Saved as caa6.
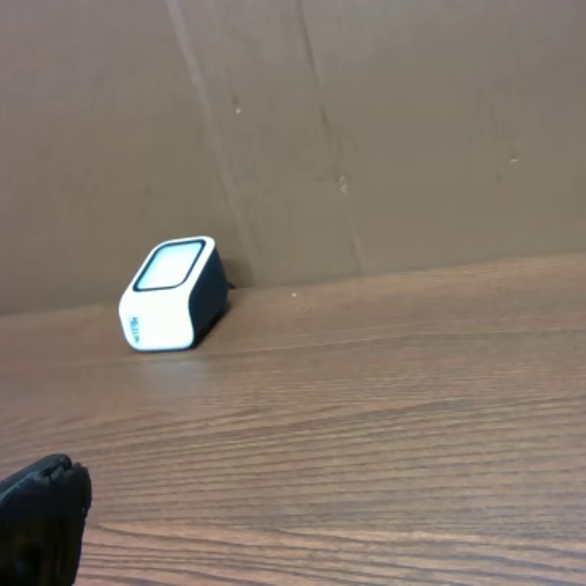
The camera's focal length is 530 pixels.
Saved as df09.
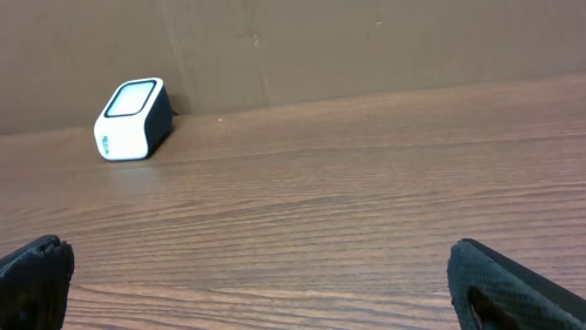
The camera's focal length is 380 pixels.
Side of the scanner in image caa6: left.
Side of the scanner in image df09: left.
